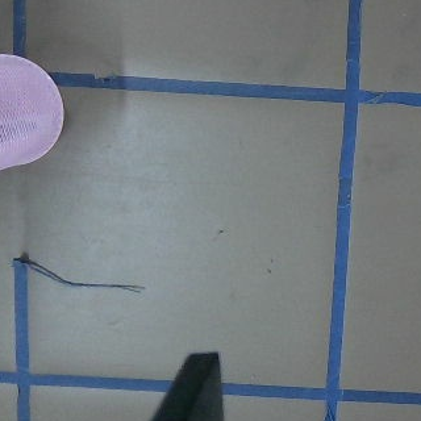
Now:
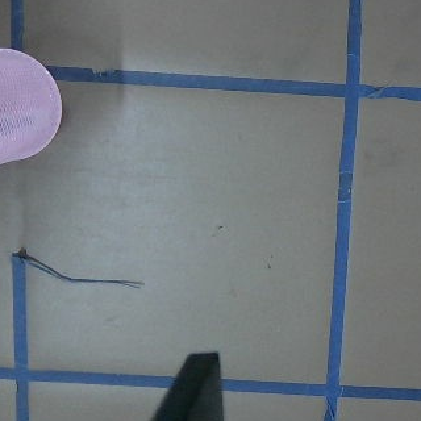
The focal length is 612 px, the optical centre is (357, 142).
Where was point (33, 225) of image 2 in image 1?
[35, 230]
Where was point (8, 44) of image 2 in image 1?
[10, 50]
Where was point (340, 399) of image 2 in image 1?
[340, 403]
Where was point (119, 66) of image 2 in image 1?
[120, 72]
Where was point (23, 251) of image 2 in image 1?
[24, 256]
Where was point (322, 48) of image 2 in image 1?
[322, 53]
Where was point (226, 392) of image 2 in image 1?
[227, 396]
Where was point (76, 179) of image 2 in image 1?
[78, 184]
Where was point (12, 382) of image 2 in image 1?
[13, 386]
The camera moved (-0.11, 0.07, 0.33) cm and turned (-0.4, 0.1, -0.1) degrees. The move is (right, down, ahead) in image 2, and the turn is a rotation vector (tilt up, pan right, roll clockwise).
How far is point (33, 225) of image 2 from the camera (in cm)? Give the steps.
Match in image 1: (35, 230)
Lens distortion: small
With the camera's turn undone = (35, 230) rotated by (0.4, -0.1, 0.1) degrees = (34, 225)
Parallax in x = 34 - 33 = 1 px, too small to triangulate
Depth by eye ≈ 46.6 cm
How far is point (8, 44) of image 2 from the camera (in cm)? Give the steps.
Match in image 1: (10, 50)
Lens distortion: small
With the camera's turn undone = (10, 50) rotated by (0.4, -0.1, 0.1) degrees = (8, 45)
Parallax in y = 45 - 44 = 1 px, too small to triangulate
Depth by eye ≈ 44.5 cm
